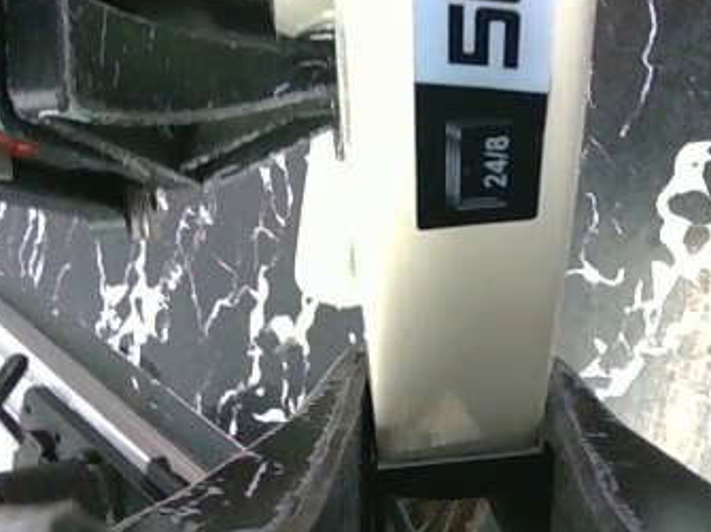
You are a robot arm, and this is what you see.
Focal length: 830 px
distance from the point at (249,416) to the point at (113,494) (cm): 11.4
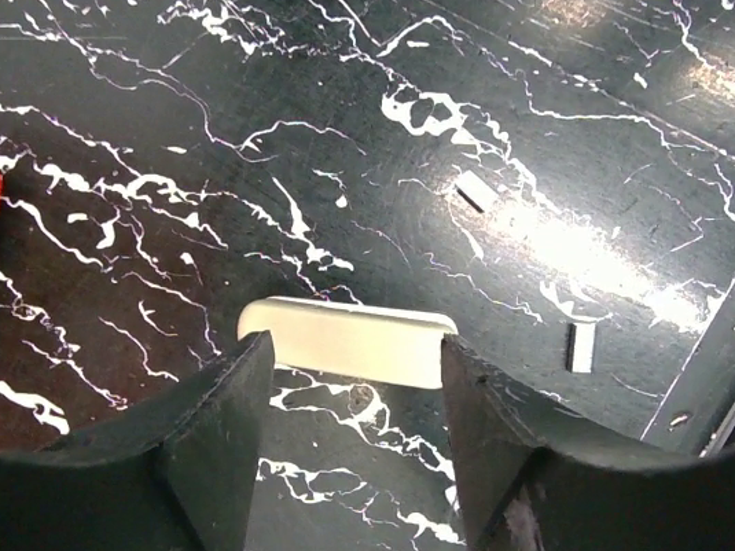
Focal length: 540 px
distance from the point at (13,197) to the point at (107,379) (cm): 11.7
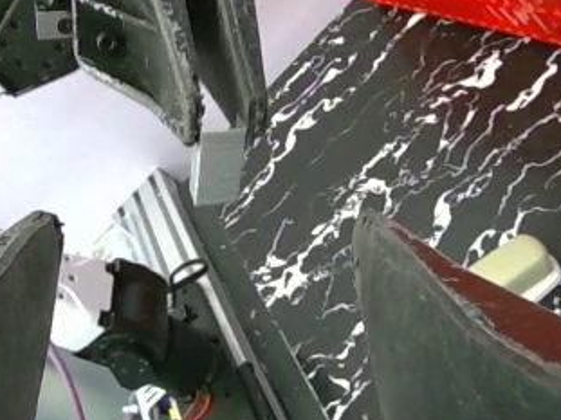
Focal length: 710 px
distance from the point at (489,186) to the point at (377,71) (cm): 20.4
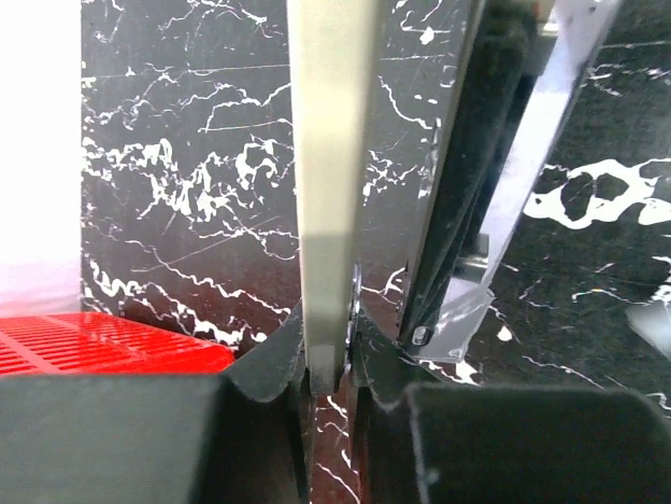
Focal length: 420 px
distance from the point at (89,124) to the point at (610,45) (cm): 49.2
